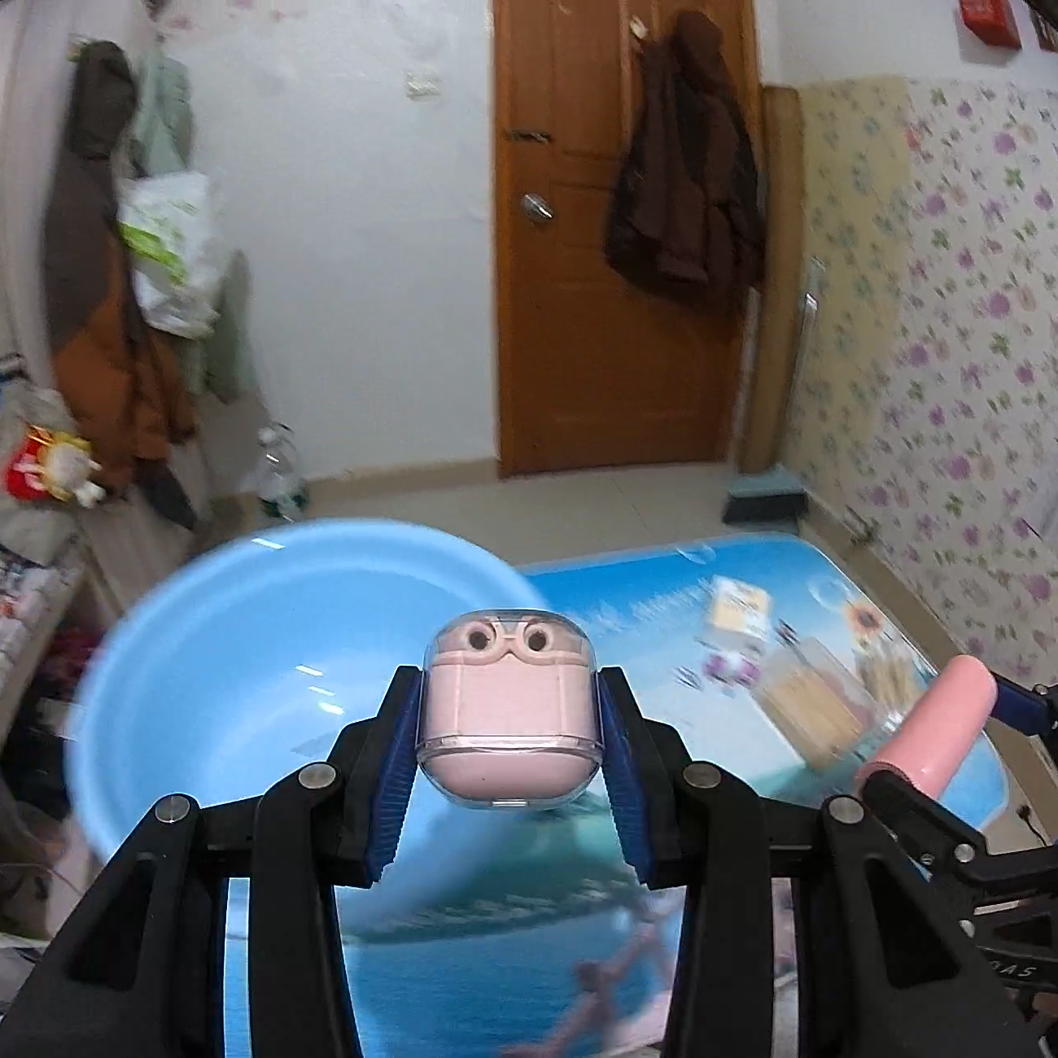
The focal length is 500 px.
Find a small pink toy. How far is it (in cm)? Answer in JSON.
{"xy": [509, 732], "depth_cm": 9.6}
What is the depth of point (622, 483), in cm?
168.8
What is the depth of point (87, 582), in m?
0.756
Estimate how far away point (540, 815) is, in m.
0.247
